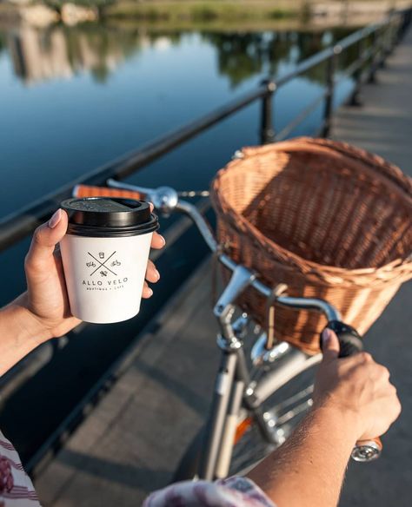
So how long's the black plastic coffee lid (centimetres)? Leave out the unit. 8.0
Tell me the width of the white coffee cup seen at x=106, y=256 in the real world. Answer in centimetres. Leave out the unit. 7.5
How far does the white coffee cup seen at x=106, y=256 extend at its longest (centimetres)? Leave out the unit. 10.9
